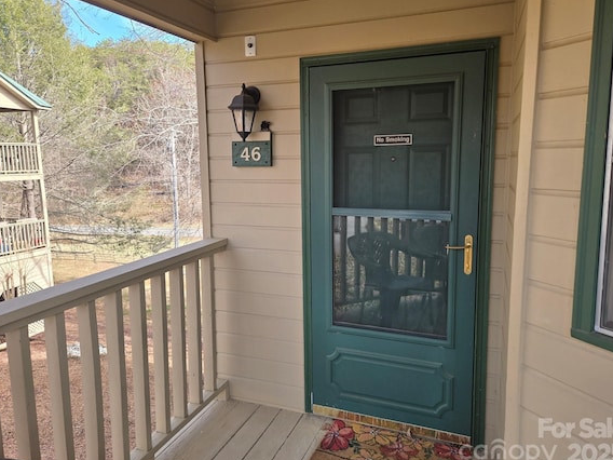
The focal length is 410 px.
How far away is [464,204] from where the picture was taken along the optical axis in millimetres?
2063

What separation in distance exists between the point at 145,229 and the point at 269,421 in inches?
247

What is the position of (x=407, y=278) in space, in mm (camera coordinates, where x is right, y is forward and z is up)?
(545, 2241, -259)

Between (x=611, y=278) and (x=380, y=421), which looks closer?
(x=611, y=278)

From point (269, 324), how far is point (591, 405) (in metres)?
1.72

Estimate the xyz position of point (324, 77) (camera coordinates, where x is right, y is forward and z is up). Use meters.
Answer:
(0.10, 2.22, 0.83)

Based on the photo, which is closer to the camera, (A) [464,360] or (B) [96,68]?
(A) [464,360]

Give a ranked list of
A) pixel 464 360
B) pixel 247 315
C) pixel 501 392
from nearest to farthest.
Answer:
pixel 501 392 → pixel 464 360 → pixel 247 315

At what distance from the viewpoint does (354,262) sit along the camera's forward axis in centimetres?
234

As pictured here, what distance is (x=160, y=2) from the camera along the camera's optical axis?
2.01 m

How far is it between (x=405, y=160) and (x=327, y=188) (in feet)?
1.45

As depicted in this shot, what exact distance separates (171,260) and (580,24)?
1.87m

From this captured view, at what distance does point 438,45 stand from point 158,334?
2000mm

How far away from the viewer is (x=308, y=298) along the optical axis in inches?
95.9

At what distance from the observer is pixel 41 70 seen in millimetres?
6838

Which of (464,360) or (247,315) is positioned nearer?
(464,360)

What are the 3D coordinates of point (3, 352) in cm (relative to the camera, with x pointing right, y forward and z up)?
(-401, 548, -162)

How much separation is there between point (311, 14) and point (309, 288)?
1516 mm

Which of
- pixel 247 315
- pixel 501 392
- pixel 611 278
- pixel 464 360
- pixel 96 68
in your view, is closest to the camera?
pixel 611 278

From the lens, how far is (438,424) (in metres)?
2.26

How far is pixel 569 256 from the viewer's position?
48.2 inches

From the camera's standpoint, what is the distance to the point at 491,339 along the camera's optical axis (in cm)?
211

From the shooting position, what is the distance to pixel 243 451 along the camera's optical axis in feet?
7.18
